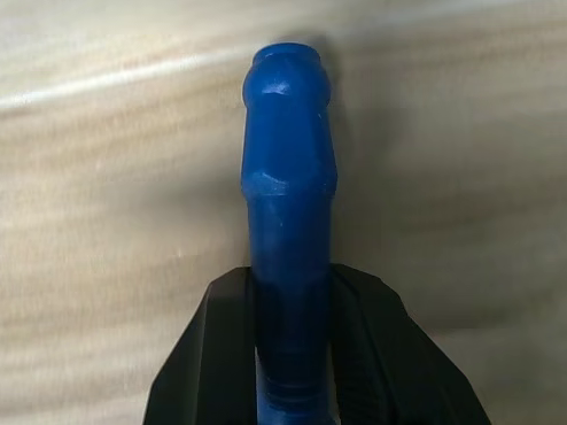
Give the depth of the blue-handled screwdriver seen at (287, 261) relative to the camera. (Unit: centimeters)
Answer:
8.5 cm, roughly.
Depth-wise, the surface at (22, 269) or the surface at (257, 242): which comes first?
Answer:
The nearer one is the surface at (257, 242).
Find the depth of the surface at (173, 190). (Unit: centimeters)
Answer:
10.7 cm, roughly.
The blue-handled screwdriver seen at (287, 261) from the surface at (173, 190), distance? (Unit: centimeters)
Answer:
Around 3.8 cm.
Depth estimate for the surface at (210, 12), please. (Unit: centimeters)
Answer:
10.8 cm from the camera.
